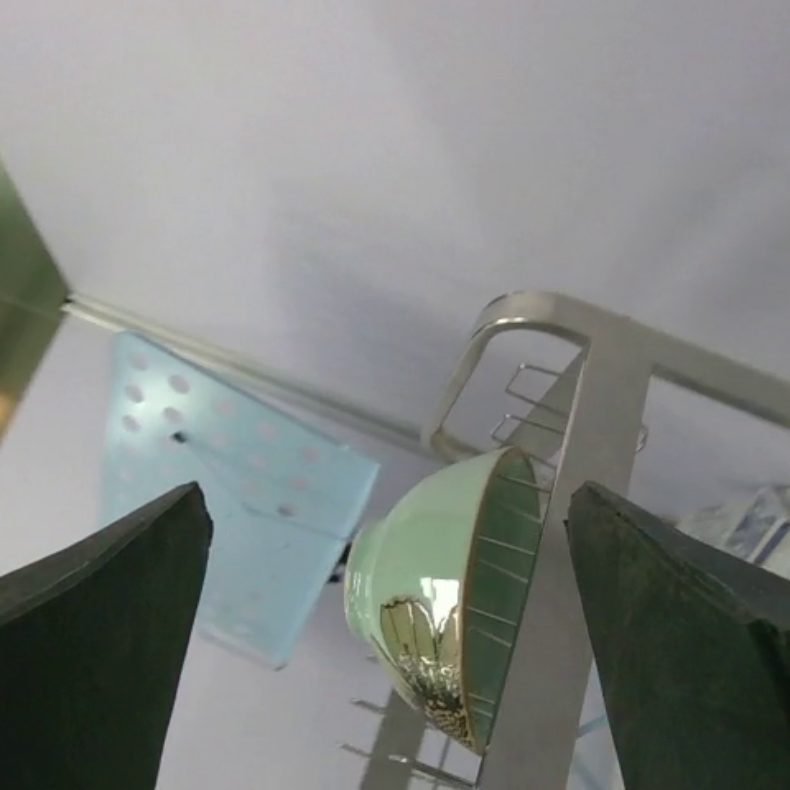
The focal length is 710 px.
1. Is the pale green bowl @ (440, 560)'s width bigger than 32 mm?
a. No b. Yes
b. Yes
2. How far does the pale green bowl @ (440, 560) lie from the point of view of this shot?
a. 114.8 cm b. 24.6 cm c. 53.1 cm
b. 24.6 cm
